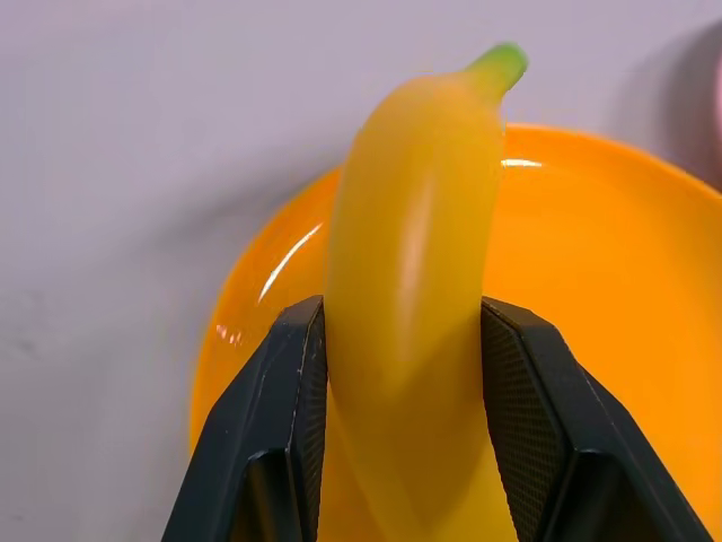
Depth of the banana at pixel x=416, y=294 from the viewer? approximately 8.5cm
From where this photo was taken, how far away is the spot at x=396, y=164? approximately 8.9cm
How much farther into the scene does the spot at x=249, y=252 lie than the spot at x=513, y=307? approximately 6.9cm
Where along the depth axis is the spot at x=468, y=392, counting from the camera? approximately 8.9cm
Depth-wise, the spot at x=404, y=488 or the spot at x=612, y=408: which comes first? the spot at x=612, y=408
